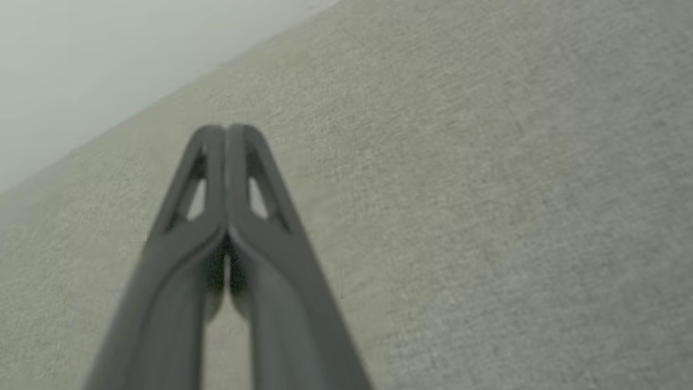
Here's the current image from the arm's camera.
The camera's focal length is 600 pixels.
the surface at (x=137, y=221) depth estimate: 39cm
the surface at (x=91, y=148) range from camera: 55cm
the surface at (x=76, y=68) or the surface at (x=414, y=288) in front: The surface at (x=414, y=288)
the surface at (x=683, y=124) depth (from camera): 24cm
